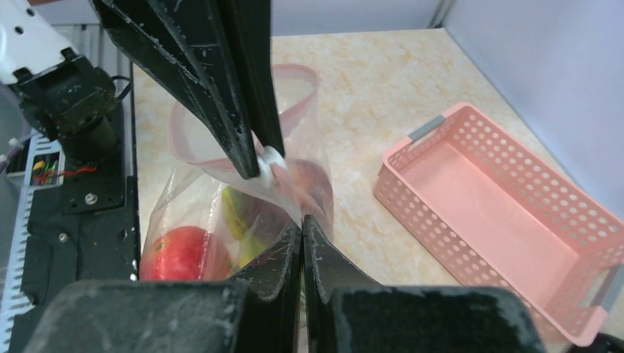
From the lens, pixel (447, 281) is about 423 mm away.
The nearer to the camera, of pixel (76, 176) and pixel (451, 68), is pixel (76, 176).
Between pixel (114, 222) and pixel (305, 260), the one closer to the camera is pixel (305, 260).
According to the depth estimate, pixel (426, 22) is 833 mm from the camera.
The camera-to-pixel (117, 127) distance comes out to 465 mm.
